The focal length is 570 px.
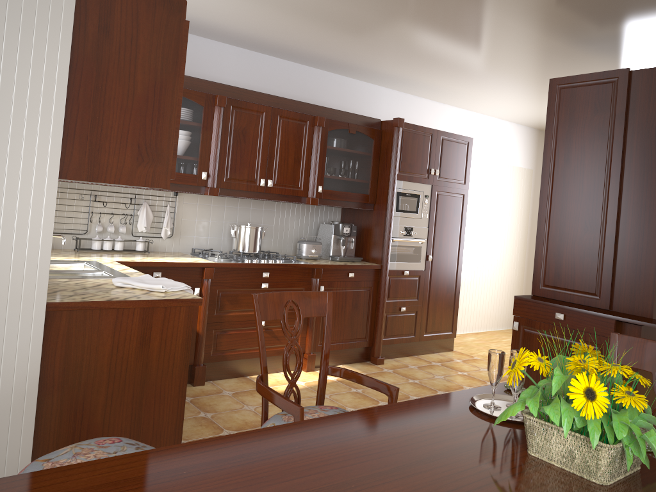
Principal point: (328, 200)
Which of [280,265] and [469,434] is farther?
[280,265]

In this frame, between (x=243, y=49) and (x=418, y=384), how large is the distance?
2.91 m

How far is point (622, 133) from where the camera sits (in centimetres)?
326

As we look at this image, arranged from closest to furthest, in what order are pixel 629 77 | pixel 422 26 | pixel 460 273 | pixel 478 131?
pixel 629 77 → pixel 422 26 → pixel 460 273 → pixel 478 131

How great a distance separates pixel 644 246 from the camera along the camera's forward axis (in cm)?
314

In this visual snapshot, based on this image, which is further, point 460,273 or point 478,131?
point 478,131

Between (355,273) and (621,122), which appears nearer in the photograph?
(621,122)

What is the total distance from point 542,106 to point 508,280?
2.22m

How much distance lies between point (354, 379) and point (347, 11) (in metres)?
2.32

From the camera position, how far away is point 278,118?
4182 mm

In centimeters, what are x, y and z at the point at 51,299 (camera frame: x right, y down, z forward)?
(-101, 36, 208)

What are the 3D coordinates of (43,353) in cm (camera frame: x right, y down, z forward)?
(-102, 55, 203)

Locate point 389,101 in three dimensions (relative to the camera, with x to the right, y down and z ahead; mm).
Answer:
(592, -959, 5475)

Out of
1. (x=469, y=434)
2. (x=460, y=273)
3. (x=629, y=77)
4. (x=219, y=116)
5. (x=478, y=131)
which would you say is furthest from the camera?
(x=478, y=131)

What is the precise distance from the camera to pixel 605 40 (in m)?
3.55

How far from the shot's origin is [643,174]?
317 cm

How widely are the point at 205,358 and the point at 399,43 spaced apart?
8.36 ft

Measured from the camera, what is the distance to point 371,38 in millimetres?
3948

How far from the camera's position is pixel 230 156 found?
3.96m

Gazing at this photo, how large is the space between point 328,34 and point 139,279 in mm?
2246

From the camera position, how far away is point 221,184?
12.9ft

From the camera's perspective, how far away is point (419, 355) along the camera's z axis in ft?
16.6

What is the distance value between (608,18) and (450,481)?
297 centimetres
